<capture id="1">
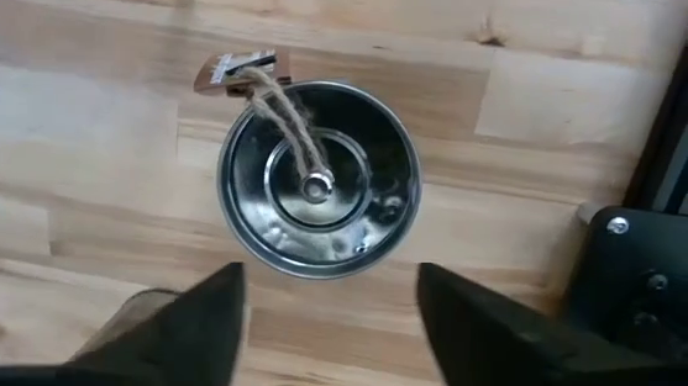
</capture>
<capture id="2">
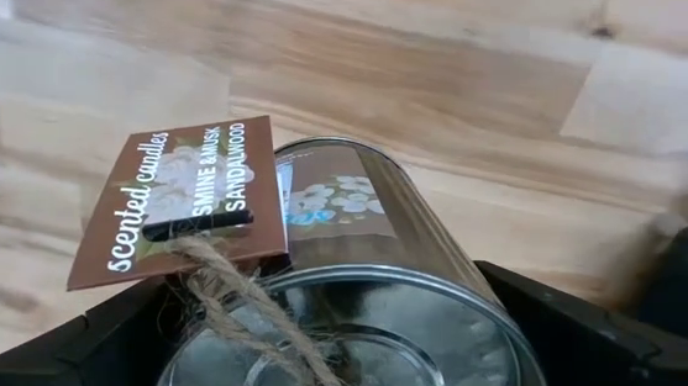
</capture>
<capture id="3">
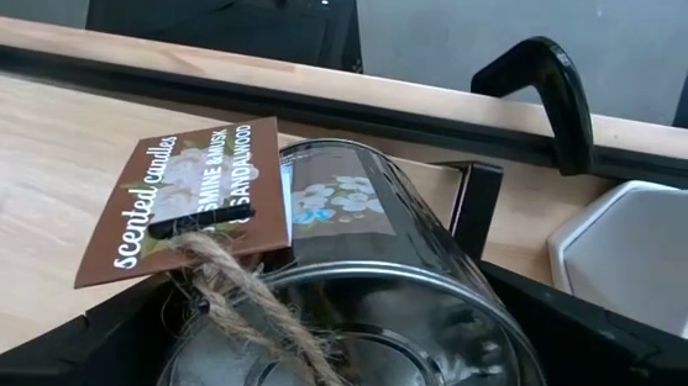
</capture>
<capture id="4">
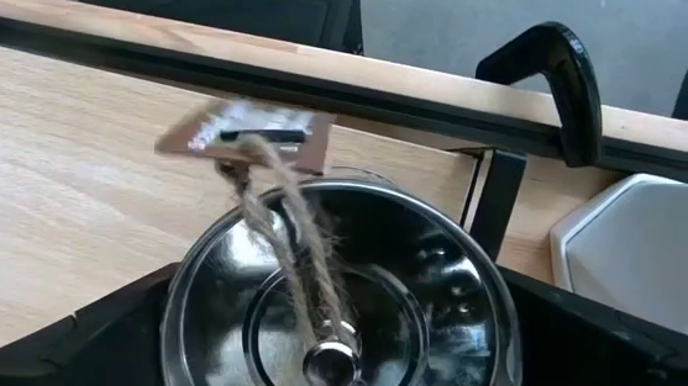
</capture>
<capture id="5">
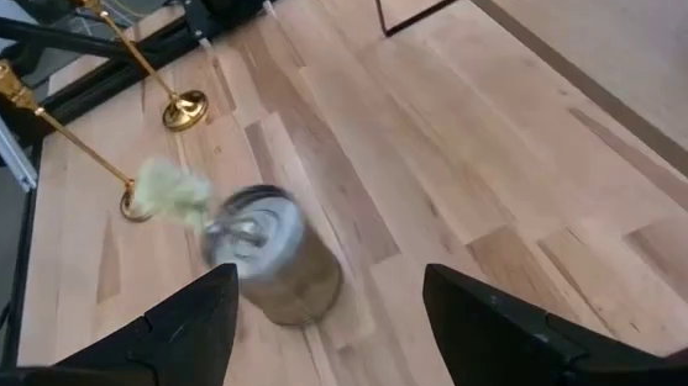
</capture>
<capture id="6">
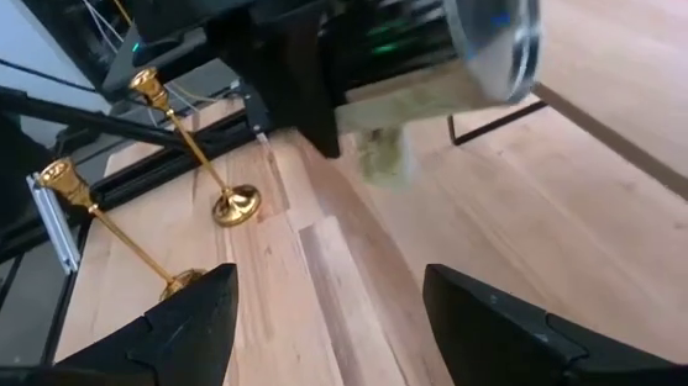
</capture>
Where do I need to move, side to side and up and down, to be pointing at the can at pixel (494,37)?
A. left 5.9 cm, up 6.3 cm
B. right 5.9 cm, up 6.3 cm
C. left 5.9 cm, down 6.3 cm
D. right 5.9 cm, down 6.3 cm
B.
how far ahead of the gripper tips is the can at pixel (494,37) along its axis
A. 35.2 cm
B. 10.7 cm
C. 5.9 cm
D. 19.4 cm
C.
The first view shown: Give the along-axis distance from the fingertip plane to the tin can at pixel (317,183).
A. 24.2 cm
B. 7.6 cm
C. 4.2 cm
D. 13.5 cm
C.
